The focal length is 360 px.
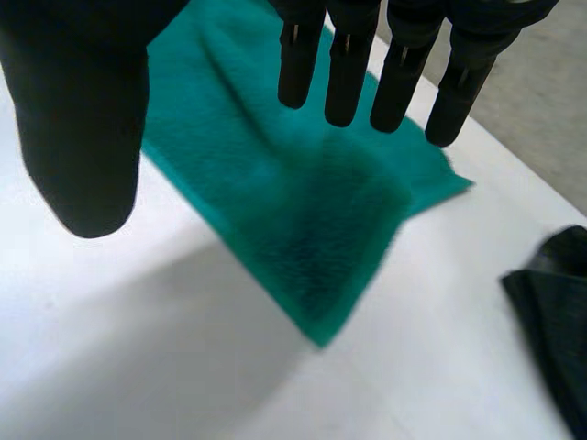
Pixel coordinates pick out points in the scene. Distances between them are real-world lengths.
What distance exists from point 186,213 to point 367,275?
0.389 feet

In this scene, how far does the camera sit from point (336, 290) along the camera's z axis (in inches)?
8.48

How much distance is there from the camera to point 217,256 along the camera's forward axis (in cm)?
19.8

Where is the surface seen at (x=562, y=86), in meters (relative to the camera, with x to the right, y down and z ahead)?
(0.388, -0.186, 0.509)

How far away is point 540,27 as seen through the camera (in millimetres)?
500

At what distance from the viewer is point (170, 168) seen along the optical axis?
0.229 metres

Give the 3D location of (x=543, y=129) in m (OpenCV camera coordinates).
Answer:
(0.383, -0.132, 0.542)

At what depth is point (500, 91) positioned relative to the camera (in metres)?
0.559

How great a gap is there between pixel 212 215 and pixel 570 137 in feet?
1.847

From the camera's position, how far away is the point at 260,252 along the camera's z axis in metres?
0.212

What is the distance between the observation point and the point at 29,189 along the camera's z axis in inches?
7.04

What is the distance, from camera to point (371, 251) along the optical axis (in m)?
0.248

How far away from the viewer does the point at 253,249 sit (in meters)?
0.211

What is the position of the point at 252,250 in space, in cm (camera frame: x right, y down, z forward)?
(-2.2, 2.0, 21.1)
